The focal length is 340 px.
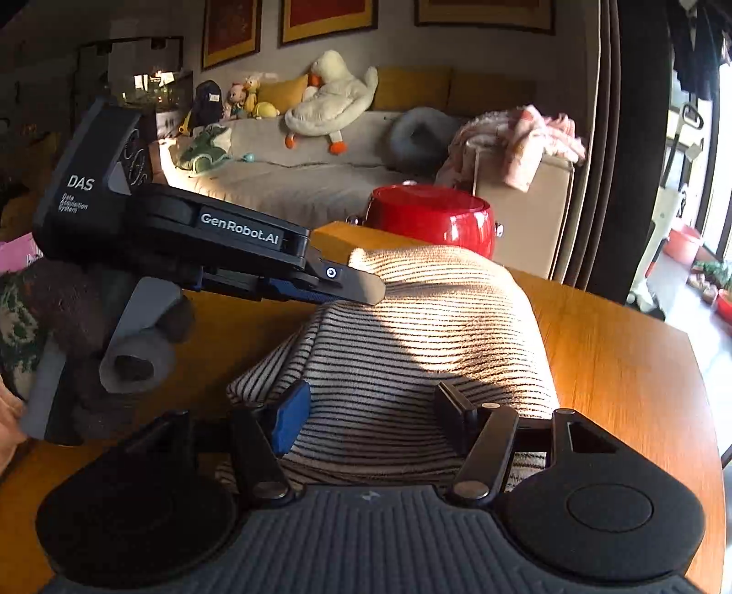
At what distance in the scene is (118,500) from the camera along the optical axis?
4.4cm

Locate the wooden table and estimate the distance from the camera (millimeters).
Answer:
(632, 366), 243 millimeters

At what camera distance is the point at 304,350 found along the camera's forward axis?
6.76 inches

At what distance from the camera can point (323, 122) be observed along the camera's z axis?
1.46 m

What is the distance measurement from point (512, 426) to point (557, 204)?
30.06 inches

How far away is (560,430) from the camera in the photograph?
74 mm

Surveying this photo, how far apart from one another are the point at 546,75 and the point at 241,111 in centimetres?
186.9

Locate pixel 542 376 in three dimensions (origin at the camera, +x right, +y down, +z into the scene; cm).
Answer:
(9.1, 3.4, 16.1)

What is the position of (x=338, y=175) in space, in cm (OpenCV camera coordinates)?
(-12.2, -52.5, 124.7)

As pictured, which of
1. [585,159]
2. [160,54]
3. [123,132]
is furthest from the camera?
[160,54]

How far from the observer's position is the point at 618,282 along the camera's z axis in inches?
43.17

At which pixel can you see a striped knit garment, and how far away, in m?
[412,347], 0.175 m

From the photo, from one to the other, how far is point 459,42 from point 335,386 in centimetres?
174.1

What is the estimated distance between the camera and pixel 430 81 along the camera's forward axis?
4.369ft

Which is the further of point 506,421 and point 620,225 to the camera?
point 620,225

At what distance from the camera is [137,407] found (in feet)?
0.63

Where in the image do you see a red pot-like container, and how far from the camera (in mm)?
(433, 220), 521 mm

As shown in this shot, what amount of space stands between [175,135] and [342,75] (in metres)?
1.50

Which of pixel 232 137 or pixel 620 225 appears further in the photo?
pixel 232 137

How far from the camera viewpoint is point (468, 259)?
0.24 meters
